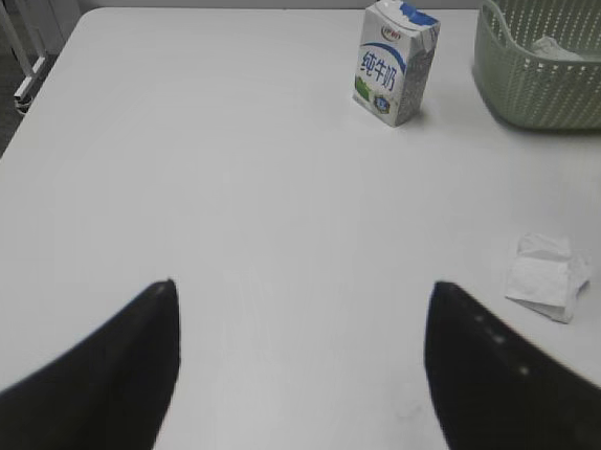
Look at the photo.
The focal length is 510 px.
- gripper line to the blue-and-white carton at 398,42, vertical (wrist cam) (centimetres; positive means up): 3.0
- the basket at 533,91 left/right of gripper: right
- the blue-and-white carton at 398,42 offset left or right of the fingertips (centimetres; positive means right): 9.0
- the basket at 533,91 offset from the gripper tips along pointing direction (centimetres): 36.9
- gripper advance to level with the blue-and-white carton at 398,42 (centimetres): 37.9
